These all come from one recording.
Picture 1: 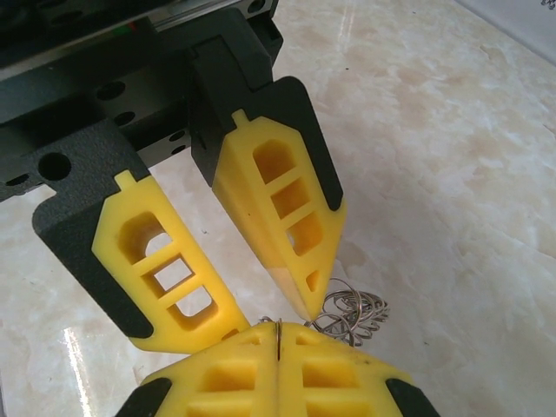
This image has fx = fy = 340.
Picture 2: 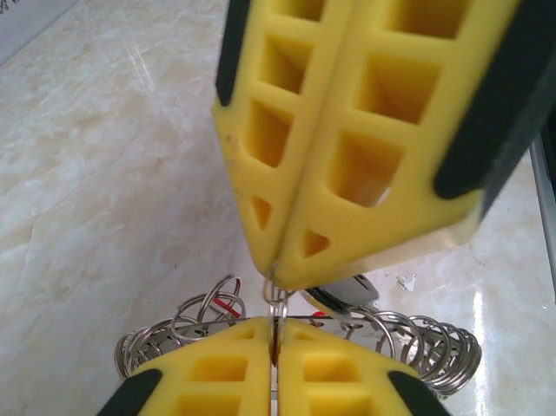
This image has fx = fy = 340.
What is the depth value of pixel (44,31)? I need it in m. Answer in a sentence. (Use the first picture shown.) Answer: I'd say 0.066 meters.
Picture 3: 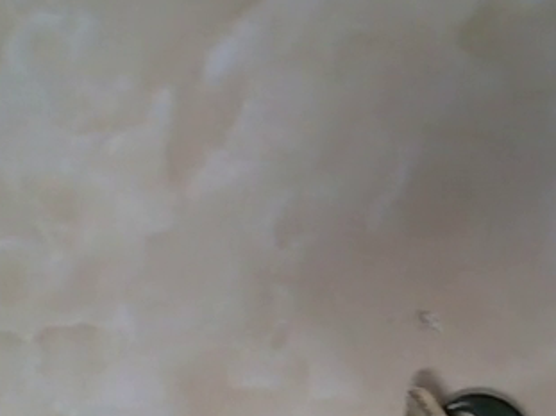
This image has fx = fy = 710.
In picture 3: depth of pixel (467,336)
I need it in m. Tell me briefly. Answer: 0.137 meters, roughly.
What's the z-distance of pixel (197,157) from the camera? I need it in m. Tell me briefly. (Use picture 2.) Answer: 0.361 meters or so.
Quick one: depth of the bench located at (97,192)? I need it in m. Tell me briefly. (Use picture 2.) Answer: Somewhere near 0.347 meters.
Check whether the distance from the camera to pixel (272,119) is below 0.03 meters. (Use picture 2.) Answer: No.
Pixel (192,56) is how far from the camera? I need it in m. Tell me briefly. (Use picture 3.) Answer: Looks like 0.159 meters.
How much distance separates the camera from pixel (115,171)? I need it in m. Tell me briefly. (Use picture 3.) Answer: Somewhere near 0.169 meters.
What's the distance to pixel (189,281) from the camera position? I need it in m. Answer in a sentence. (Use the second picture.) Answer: The depth is 0.281 meters.
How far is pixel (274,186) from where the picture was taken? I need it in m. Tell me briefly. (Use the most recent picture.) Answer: Around 0.153 meters.
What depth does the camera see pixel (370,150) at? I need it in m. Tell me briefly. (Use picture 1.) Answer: 0.373 meters from the camera.
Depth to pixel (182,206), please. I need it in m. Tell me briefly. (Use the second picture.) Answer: 0.326 meters, roughly.
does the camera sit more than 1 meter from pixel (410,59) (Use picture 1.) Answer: No.
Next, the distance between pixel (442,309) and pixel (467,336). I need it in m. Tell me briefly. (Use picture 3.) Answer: Roughly 0.007 meters in a straight line.
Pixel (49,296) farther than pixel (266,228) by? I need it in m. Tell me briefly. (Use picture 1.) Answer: About 0.179 meters further away.
